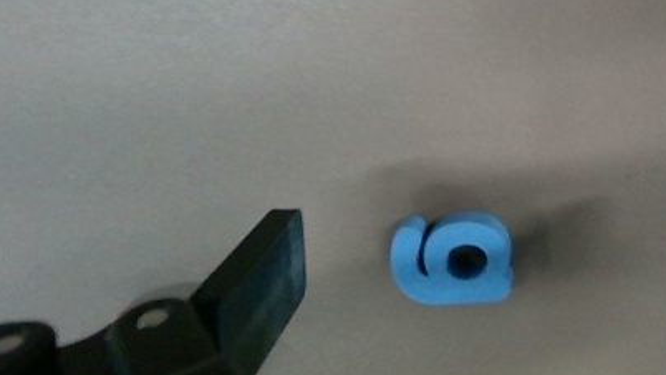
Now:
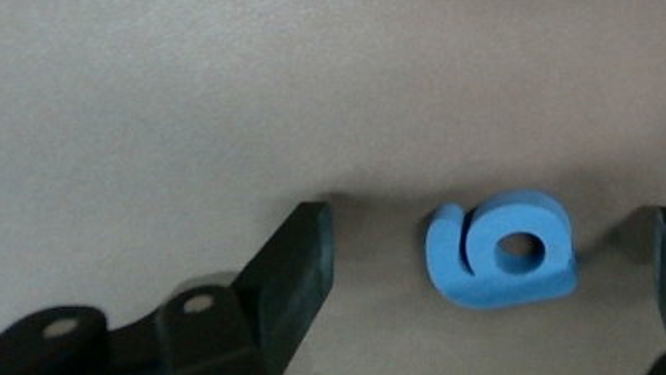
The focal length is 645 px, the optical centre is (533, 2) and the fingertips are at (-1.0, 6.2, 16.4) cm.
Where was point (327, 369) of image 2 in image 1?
[277, 363]
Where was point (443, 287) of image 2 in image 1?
[403, 285]
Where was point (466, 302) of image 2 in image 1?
[422, 298]
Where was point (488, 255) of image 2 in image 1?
[442, 261]
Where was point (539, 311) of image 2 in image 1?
[479, 312]
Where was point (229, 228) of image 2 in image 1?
[195, 231]
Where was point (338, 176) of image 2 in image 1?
[311, 185]
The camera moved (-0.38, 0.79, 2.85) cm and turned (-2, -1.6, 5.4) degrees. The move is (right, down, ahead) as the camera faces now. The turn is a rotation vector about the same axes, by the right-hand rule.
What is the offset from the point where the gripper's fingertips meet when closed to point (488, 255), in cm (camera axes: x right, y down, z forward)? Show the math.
Same point in image 1: (442, 261)
Lens distortion: small, but the point shifts too little to triangulate reliably
Depth by eye ≈ 14.3 cm
Right of the camera = (x − centre x) × depth / focal length = (488 − 533) × 14.3 / 645 = -1.0 cm
Down from the camera = (y − centre y) × depth / focal length = (255 − 2) × 14.3 / 645 = 5.6 cm
From the fingertips = (right, down, depth) − fingertips = (-1.0, 5.6, 14.3) − (-1.0, 6.2, 16.4) = (0.0, -0.6, -2.1) cm
Is that point where the fingertips would close? yes
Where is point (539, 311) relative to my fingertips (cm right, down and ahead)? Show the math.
Same point in image 1: (479, 312)
Lens distortion: small, but the point shifts too little to triangulate reliably
Depth by eye ≈ 15.4 cm
Right of the camera = (x − centre x) × depth / focal length = (539 − 533) × 15.4 / 645 = 0.1 cm
Down from the camera = (y − centre y) × depth / focal length = (311 − 2) × 15.4 / 645 = 7.4 cm
From the fingertips = (right, down, depth) − fingertips = (0.1, 7.4, 15.4) − (-1.0, 6.2, 16.4) = (1.1, 1.2, -1.0) cm
Is that point where the fingertips would close? maybe
